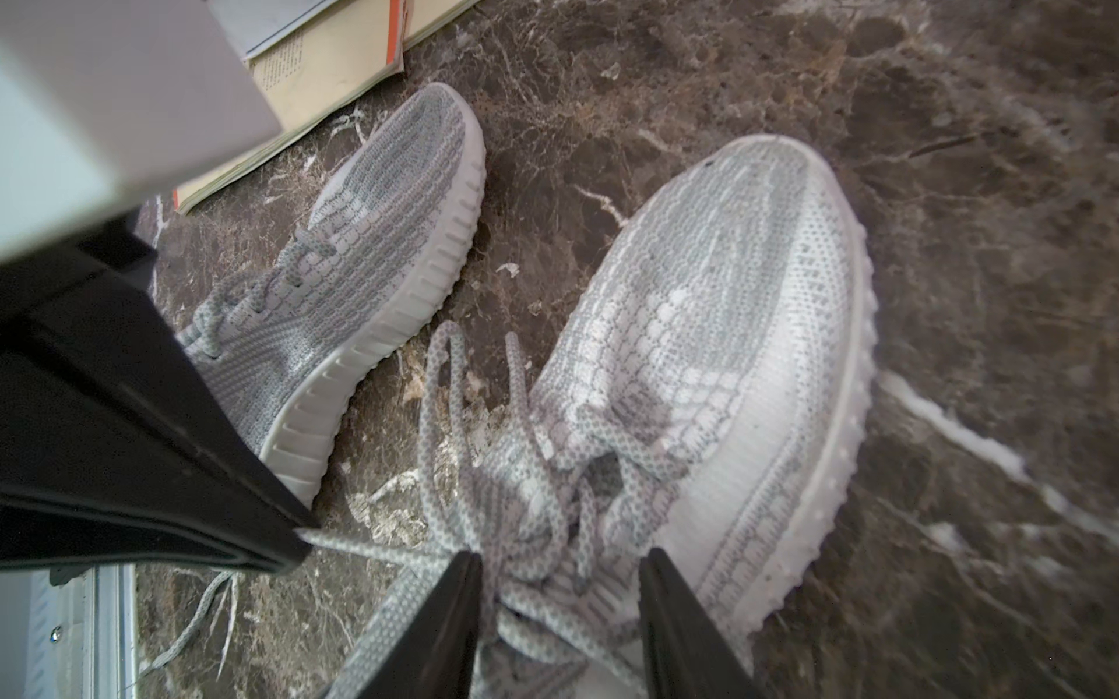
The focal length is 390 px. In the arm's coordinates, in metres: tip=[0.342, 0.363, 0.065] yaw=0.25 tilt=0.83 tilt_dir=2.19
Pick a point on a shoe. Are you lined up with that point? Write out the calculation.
Shoe: at (285, 348)
Spot straight below the gripper: (557, 574)
Error right in the image ~ -0.136 m
Error up in the image ~ 0.073 m
Image right, in the arm's axes = (cos(yaw), sin(yaw)) = (cos(0.25), sin(0.25)) = (0.969, 0.247)
Image up, in the arm's axes = (-sin(yaw), cos(yaw)) = (-0.247, 0.969)
Move = error right * image right + error up * image up = -0.136 * (0.969, 0.247) + 0.073 * (-0.247, 0.969) = (-0.150, 0.037) m
New position = tip + move = (0.342, 0.363) + (-0.150, 0.037) = (0.192, 0.400) m
Distance to move = sqrt((-0.150)**2 + 0.037**2) = 0.154 m
Lined up (within 0.02 m)? 0.154 >= 0.02, so no
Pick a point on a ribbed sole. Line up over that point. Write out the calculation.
Ribbed sole: at (297, 447)
Spot straight below the gripper: (557, 574)
Error right in the image ~ -0.144 m
Error up in the image ~ 0.034 m
Image right, in the arm's axes = (cos(yaw), sin(yaw)) = (cos(0.25), sin(0.25)) = (0.969, 0.247)
Image up, in the arm's axes = (-sin(yaw), cos(yaw)) = (-0.247, 0.969)
Move = error right * image right + error up * image up = -0.144 * (0.969, 0.247) + 0.034 * (-0.247, 0.969) = (-0.148, -0.003) m
New position = tip + move = (0.342, 0.363) + (-0.148, -0.003) = (0.194, 0.360) m
Distance to move = sqrt((-0.148)**2 + (-0.003)**2) = 0.148 m
Already lined up (within 0.02 m)? 0.148 >= 0.02, so no
